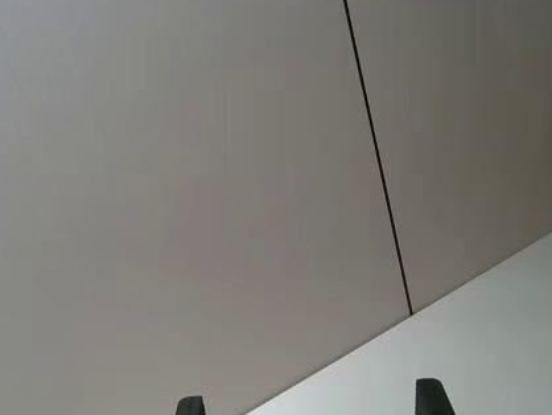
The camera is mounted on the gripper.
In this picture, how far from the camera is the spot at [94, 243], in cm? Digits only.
47.9

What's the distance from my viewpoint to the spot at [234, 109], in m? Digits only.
0.520

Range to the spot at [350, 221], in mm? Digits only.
616

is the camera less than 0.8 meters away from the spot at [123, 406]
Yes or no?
Yes

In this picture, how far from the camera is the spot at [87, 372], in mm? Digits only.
497

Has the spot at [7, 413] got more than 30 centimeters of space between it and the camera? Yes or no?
Yes

